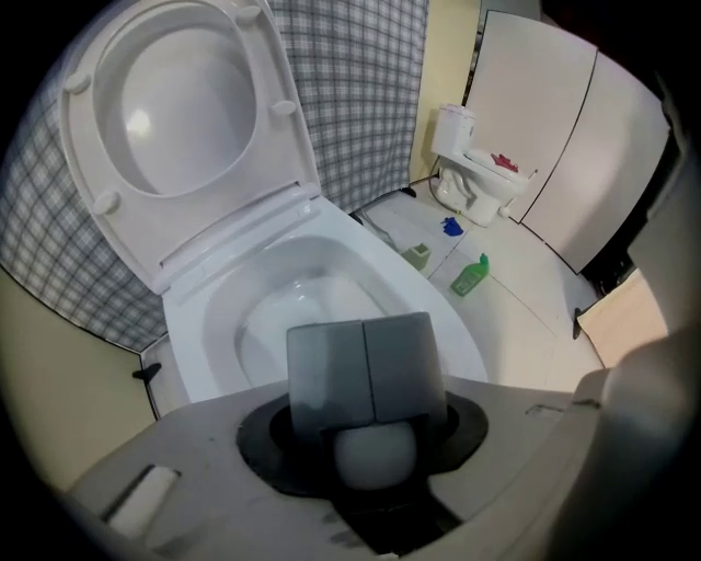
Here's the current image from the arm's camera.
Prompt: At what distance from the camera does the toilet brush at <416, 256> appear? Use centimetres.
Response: 66.9

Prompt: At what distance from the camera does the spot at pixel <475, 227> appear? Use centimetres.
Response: 92.5

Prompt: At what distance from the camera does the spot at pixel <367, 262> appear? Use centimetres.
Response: 23.4

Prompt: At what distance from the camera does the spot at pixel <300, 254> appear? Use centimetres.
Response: 29.4

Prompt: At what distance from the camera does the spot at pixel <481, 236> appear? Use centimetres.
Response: 88.2

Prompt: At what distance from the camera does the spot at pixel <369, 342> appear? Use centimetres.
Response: 6.5

